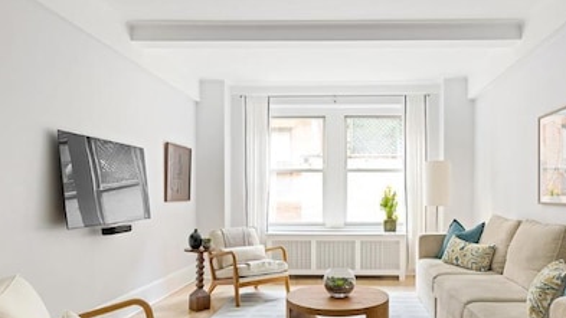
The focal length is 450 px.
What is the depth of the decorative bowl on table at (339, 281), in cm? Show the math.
Endpoints: (323, 283), (356, 283)
Physical size: about 25.3 cm
Size in the image = 356 - 323 = 33 px
Distance from the camera = focal length * physical size / size in the image = 450 * 25.3 / 33 = 345.0 cm
